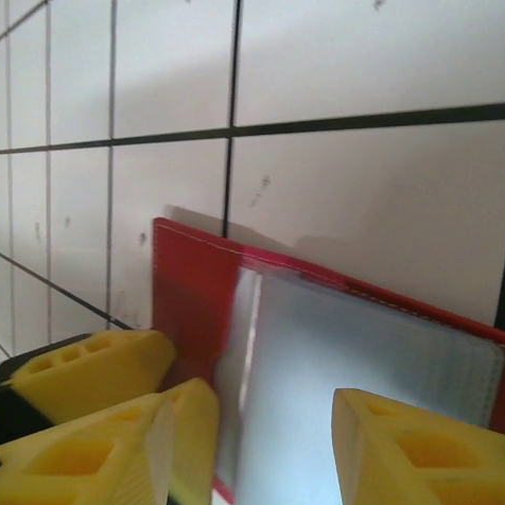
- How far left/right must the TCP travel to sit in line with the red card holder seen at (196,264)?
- Left by 2.1 cm
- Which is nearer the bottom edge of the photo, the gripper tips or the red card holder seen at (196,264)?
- The gripper tips
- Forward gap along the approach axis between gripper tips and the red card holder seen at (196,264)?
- 8.5 cm
